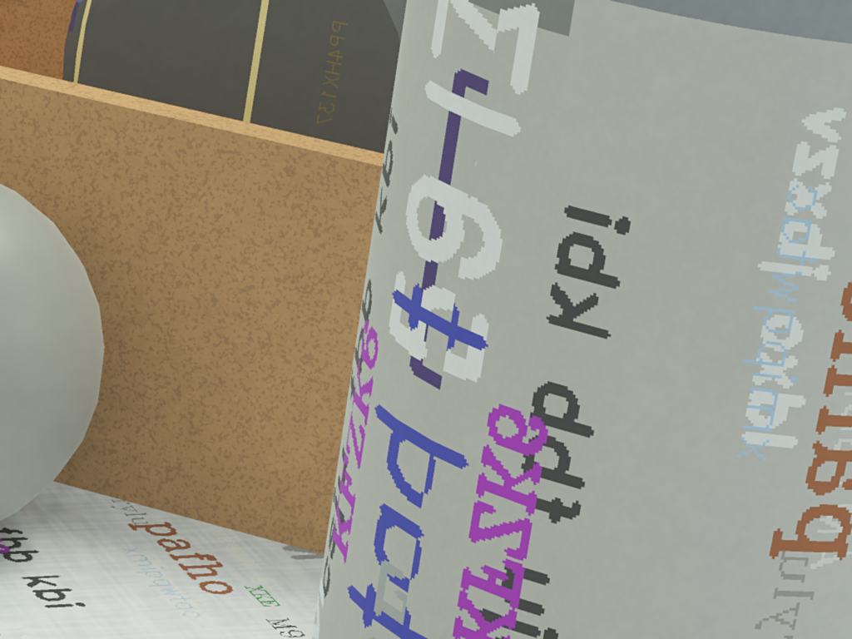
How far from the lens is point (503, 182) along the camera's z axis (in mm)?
310

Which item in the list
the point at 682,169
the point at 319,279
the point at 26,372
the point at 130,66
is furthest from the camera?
the point at 130,66

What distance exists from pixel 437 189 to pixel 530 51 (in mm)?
21

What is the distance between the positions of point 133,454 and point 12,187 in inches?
2.16

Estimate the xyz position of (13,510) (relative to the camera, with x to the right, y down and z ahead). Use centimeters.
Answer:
(-7.2, 3.3, 51.7)

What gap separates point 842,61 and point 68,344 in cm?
23.5

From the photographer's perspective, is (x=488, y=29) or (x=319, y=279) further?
(x=319, y=279)

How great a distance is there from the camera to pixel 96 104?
21.39 inches

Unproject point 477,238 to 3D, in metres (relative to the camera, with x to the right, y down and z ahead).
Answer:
(0.005, -0.009, 0.313)

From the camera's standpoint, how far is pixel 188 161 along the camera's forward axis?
54.0 cm

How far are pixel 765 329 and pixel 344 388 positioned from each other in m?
0.242

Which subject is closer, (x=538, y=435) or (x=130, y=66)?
(x=538, y=435)

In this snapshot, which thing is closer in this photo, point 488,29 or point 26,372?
point 488,29

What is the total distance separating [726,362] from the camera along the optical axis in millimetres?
305

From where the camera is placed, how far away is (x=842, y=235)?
30.2 centimetres

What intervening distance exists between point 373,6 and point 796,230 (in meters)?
0.277

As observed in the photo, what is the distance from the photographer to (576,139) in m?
0.303

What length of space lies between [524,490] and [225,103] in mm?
279

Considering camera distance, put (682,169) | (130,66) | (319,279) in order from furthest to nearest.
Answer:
(130,66)
(319,279)
(682,169)

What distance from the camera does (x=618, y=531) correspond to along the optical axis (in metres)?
0.311

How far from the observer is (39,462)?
0.508 m

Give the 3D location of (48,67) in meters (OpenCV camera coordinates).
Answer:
(-0.097, -0.064, 0.758)

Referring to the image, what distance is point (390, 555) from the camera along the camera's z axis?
1.079 feet
